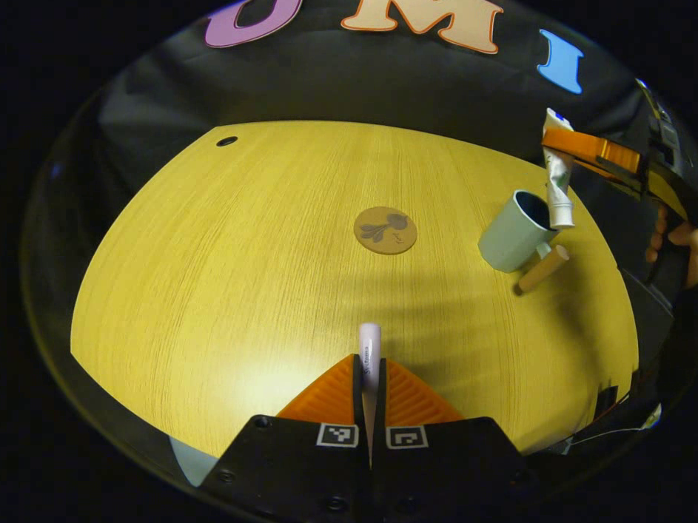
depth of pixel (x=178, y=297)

Depth: 23.7 centimetres.

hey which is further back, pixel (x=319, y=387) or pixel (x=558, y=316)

Farther: pixel (x=558, y=316)

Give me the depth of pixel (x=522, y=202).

23.7 centimetres, roughly.

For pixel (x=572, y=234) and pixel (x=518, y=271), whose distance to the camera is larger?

It would be pixel (x=572, y=234).

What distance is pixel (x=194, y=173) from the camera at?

Roughly 38.4 centimetres from the viewpoint.

